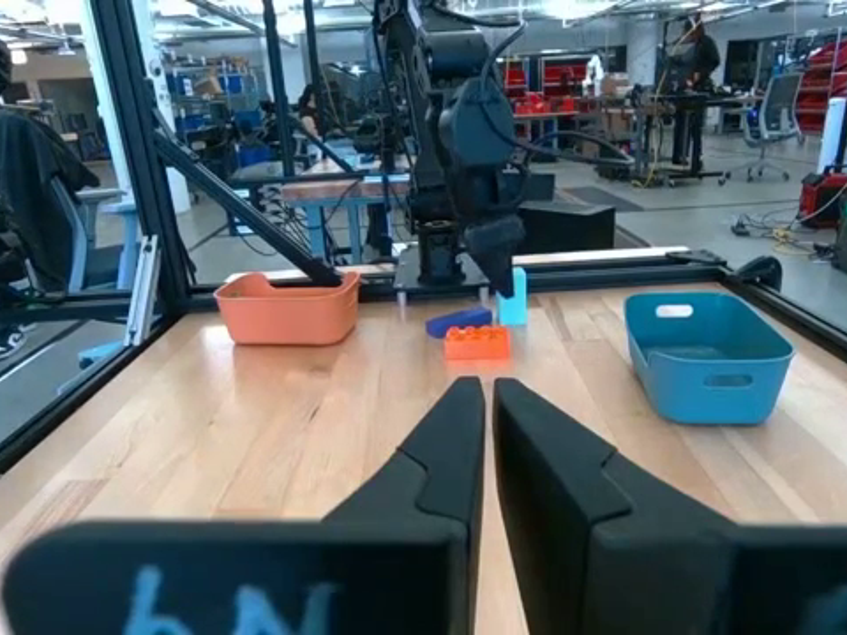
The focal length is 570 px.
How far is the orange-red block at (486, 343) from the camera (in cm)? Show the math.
Physical size: about 6.6 cm
Endpoints: (445, 343), (510, 343)
Size in the image = 510 - 445 = 65 px
Depth = focal length * physical size / size in the image = 570 * 6.6 / 65 = 57.9 cm
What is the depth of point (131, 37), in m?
0.655
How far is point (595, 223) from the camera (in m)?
2.569
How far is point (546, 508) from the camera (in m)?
0.074
